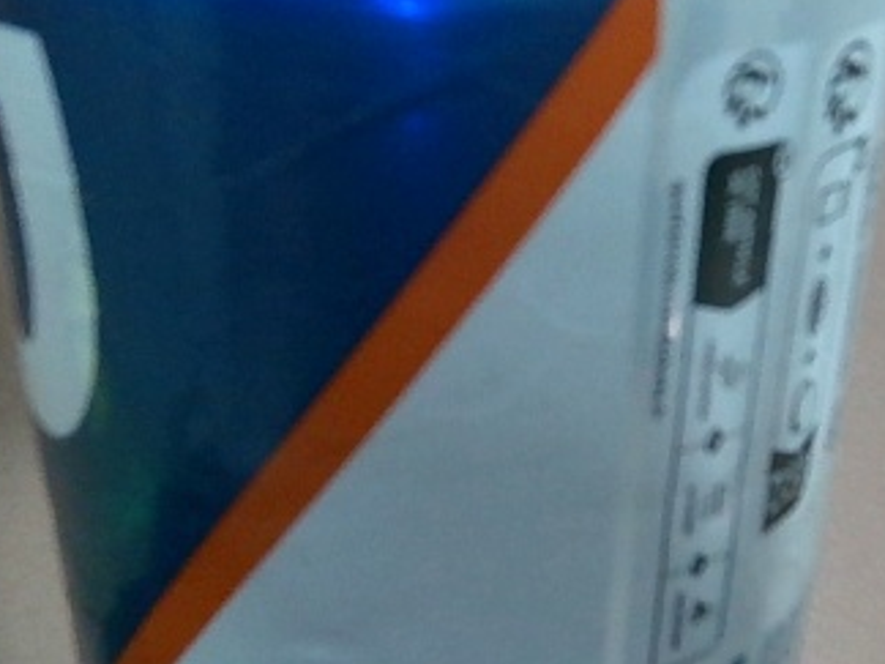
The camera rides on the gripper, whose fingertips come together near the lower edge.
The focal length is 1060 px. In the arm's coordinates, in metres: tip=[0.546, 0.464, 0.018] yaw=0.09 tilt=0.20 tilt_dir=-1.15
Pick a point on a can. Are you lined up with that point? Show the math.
Can: at (419, 299)
Spot straight below the gripper: (462, 579)
Offset right in the picture ≈ -0.001 m
Offset up in the picture ≈ 0.085 m
Picture right, in the arm's axes = (cos(yaw), sin(yaw)) = (cos(0.09), sin(0.09)) = (0.996, 0.090)
Picture up, in the arm's axes = (-sin(yaw), cos(yaw)) = (-0.090, 0.996)
Move = offset right · picture right + offset up · picture up = -0.001 · (0.996, 0.090) + 0.085 · (-0.090, 0.996) = (-0.009, 0.085) m
New position = tip + move = (0.546, 0.464) + (-0.009, 0.085) = (0.537, 0.549) m
Distance to move = √((-0.009)² + 0.085²) = 0.085 m
Lined up (within 0.02 m)? 0.085 ≥ 0.02, so no
